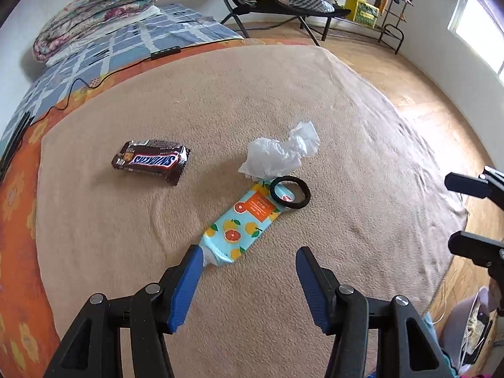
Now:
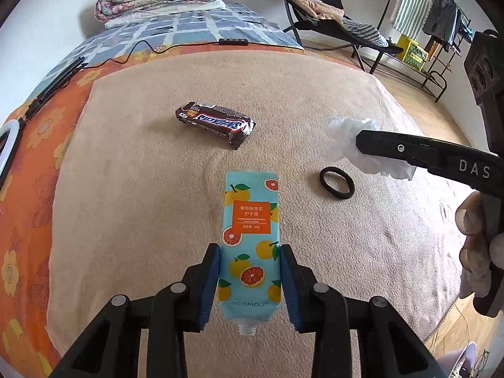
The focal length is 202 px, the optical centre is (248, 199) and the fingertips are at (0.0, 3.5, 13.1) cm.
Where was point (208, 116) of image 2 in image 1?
[143, 156]
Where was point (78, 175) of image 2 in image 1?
[50, 241]
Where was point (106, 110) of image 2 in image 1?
[58, 168]
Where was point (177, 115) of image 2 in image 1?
[114, 164]
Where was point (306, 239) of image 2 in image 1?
[261, 262]
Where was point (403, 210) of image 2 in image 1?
[371, 195]
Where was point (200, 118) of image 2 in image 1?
[136, 160]
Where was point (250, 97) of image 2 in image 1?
[184, 116]
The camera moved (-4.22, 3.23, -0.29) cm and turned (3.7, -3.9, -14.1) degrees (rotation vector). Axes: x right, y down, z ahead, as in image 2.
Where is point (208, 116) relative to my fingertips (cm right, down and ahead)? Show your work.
Match in image 1: (143, 156)
Lens distortion: too large to triangulate
Depth by eye: about 20.6 cm
Right of the camera: about -4.4 cm
Down from the camera: about -9.1 cm
From the fingertips = (right, down, depth) - fingertips = (-4.4, -9.1, 20.6) - (0.0, 3.5, 13.1) = (-4.4, -12.6, 7.5) cm
Would the fingertips close on that exact spot? no
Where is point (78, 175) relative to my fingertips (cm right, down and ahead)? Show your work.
Match in image 1: (50, 241)
Lens distortion: too large to triangulate
Depth by eye: about 16.3 cm
Right of the camera: about -18.8 cm
Down from the camera: about -2.7 cm
From the fingertips = (right, down, depth) - fingertips = (-18.8, -2.7, 16.3) - (0.0, 3.5, 13.1) = (-18.8, -6.2, 3.2) cm
Would the fingertips close on that exact spot? no
